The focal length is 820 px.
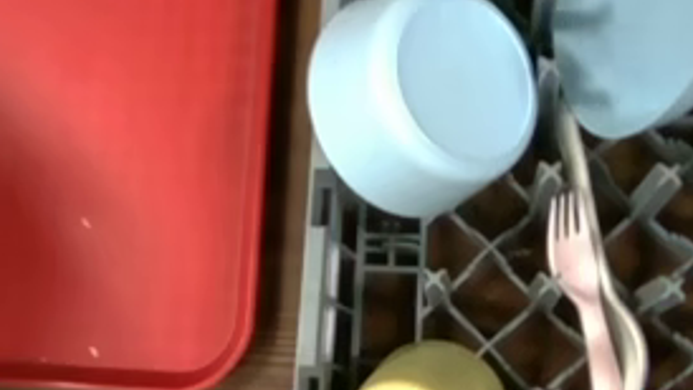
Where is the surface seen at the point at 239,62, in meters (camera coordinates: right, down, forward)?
(-0.071, -0.087, 0.532)

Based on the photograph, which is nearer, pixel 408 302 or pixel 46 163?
pixel 408 302

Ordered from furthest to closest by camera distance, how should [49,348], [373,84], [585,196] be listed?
[49,348] > [585,196] > [373,84]

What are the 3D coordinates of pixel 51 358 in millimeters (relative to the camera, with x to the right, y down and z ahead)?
(-186, 103, 504)

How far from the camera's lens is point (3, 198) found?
1.756 ft

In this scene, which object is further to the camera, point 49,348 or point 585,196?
point 49,348

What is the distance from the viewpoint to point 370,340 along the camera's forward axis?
0.477m

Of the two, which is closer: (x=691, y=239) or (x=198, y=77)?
(x=691, y=239)

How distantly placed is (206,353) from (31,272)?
0.430 feet

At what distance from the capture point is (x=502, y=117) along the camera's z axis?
15.72 inches

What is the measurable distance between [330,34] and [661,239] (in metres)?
0.213

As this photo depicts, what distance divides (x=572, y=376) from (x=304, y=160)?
19.8 cm

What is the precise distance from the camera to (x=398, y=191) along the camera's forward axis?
39.8 centimetres

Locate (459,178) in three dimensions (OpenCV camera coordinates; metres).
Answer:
(0.052, -0.008, 0.387)

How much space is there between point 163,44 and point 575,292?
30.6 centimetres

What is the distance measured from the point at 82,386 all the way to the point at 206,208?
13.1 cm

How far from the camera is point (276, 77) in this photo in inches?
20.69

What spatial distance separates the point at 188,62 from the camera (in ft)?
1.763

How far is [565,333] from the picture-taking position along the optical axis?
0.454 m

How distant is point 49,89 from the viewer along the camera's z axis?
1.801 feet

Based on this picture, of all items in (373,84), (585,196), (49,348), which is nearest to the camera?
(373,84)

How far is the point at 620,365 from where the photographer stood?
1.404 ft

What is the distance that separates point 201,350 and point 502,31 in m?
0.253
